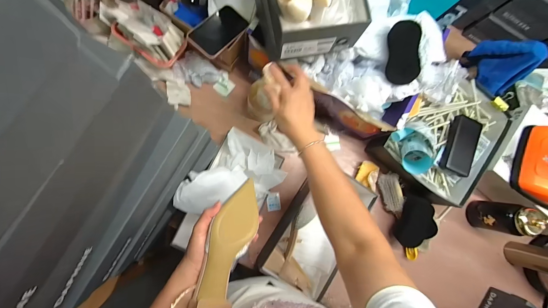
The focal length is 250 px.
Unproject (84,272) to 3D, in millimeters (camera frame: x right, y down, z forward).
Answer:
(-245, 154, 318)

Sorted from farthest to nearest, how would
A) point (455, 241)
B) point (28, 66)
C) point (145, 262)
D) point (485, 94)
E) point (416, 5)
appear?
point (145, 262), point (455, 241), point (485, 94), point (416, 5), point (28, 66)

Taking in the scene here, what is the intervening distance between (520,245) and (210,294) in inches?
34.74

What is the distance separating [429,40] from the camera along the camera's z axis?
0.525m

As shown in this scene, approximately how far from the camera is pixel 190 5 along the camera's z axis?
58.0 cm

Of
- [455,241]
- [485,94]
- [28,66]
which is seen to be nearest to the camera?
[28,66]

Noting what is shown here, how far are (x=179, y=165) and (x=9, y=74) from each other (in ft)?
1.136

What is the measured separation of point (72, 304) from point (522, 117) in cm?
100.7

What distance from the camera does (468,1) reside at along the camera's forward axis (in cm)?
50.1

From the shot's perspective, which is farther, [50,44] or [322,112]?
[322,112]

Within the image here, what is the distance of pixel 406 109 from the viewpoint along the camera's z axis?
1.798 feet

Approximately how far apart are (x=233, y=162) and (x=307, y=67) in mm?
287

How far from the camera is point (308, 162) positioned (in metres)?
0.435

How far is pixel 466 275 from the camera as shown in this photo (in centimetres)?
71.9

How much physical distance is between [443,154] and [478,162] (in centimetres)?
10.2

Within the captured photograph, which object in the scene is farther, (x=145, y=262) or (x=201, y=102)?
(x=145, y=262)

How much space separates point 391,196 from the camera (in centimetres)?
64.4

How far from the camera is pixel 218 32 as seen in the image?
0.618 m

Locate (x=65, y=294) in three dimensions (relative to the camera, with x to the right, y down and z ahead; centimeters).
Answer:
(-25.6, 17.3, 30.1)

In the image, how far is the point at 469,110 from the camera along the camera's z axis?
0.682 m

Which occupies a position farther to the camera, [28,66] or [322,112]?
[322,112]

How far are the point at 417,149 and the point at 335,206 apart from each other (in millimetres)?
308

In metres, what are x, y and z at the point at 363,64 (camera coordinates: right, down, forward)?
(0.209, -0.207, 0.571)
